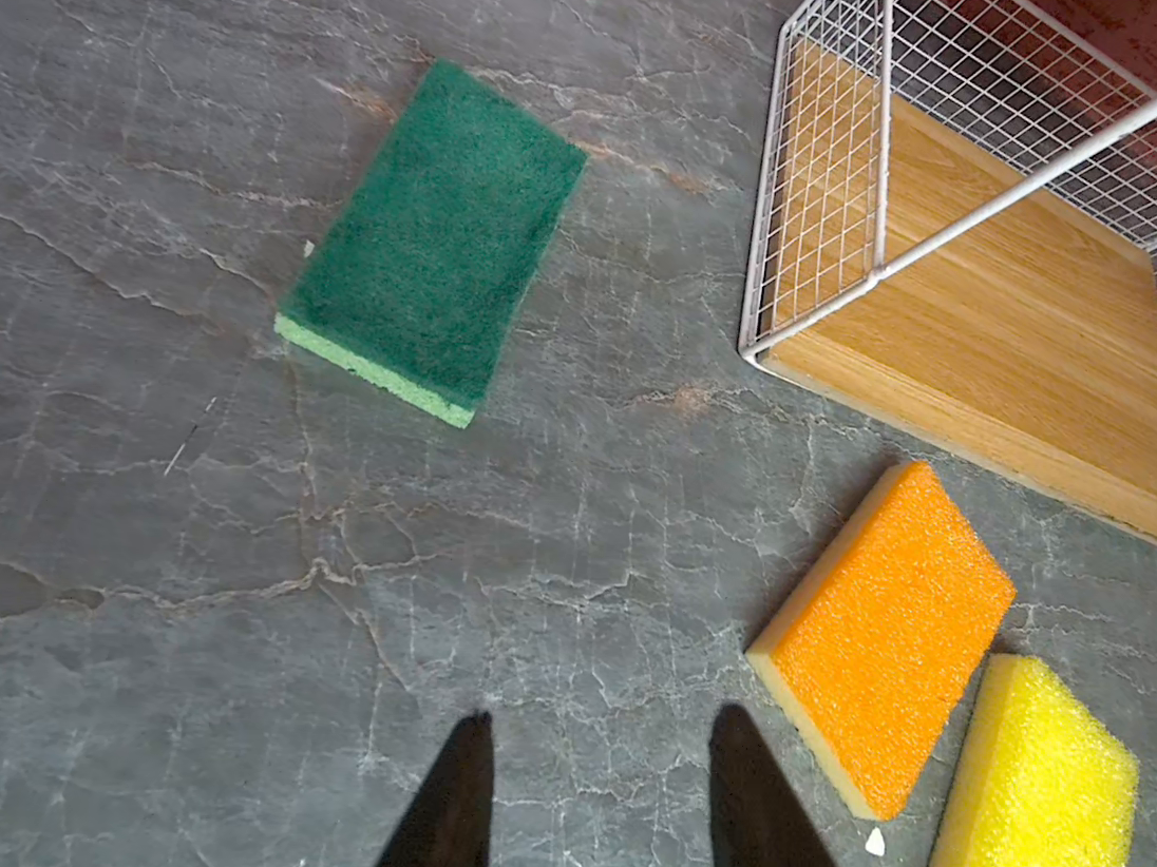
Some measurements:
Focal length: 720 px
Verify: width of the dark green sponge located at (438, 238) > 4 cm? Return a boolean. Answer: True
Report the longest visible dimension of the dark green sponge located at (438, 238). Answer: Around 11.7 cm
